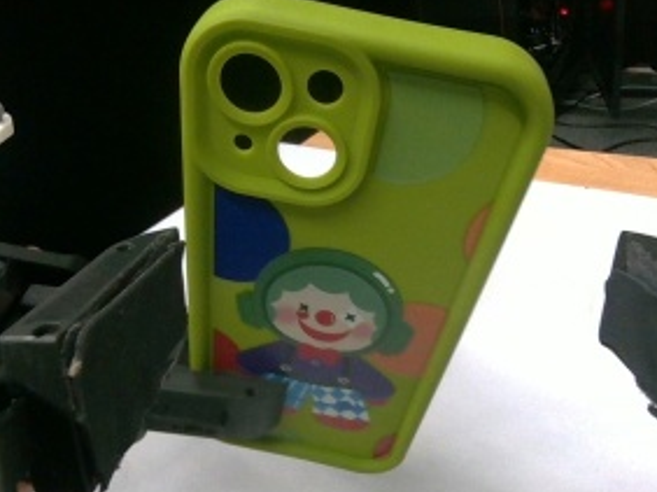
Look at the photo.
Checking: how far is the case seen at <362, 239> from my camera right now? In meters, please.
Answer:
Approx. 0.119m
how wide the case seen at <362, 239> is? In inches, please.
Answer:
Approx. 2.9in
